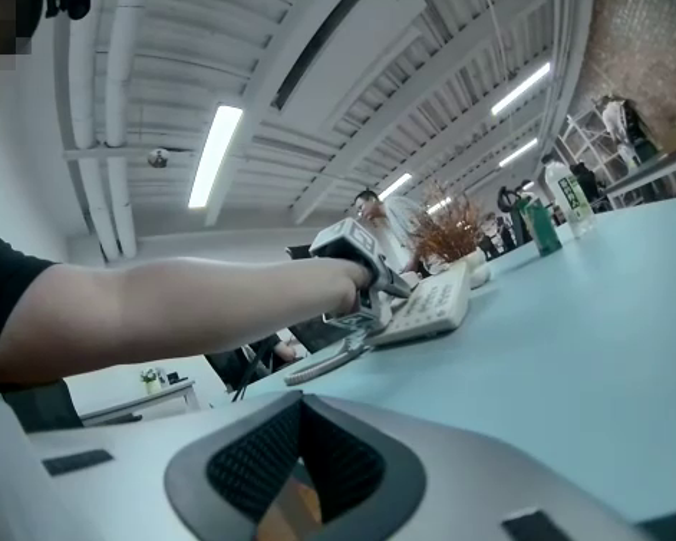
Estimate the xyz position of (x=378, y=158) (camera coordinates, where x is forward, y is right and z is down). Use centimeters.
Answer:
(362.2, 73.7, -196.0)

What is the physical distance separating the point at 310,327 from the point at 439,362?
1.640 ft

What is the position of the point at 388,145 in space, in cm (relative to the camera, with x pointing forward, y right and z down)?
(339.5, 87.9, -208.3)

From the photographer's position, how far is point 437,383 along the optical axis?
0.156 meters

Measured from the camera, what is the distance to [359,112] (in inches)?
100.89

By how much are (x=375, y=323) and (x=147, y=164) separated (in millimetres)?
2789

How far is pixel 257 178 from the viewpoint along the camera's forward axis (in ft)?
9.231

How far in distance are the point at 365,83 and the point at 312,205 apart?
6.733 feet

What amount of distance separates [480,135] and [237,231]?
513.7 centimetres

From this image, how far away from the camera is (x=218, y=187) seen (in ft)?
7.367

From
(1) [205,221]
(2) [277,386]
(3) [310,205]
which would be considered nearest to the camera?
(2) [277,386]

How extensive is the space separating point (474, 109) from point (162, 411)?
20.017 ft

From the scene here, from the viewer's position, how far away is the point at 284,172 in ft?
9.748

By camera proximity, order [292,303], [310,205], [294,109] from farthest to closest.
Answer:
[310,205] → [294,109] → [292,303]

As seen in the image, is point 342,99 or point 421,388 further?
point 342,99

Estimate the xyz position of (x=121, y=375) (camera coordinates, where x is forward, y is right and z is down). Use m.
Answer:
(1.431, -2.208, 1.083)

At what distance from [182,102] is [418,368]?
2539 millimetres

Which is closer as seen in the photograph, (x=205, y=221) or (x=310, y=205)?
(x=205, y=221)

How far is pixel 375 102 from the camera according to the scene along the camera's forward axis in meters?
2.491

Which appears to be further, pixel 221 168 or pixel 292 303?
pixel 221 168

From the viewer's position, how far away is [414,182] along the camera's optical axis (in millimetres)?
4543

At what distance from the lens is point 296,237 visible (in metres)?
3.688

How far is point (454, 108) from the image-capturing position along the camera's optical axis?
3046 mm
